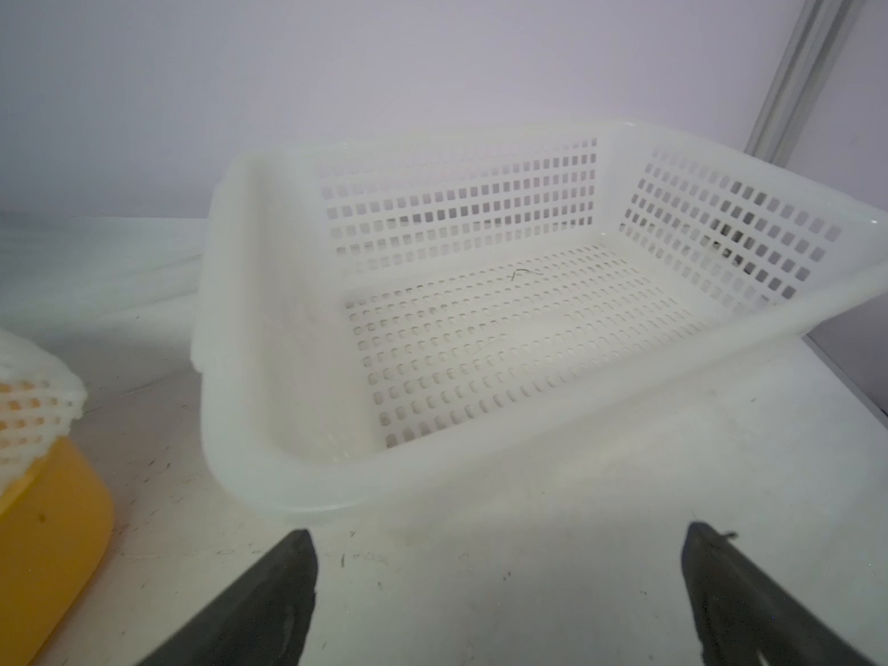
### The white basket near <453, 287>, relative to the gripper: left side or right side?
left

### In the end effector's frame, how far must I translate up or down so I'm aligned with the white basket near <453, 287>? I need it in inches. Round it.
1 inch down

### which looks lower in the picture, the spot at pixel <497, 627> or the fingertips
the spot at pixel <497, 627>

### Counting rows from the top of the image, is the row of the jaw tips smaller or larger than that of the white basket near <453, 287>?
larger

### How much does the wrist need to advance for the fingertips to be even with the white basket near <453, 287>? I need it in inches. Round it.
~10 inches

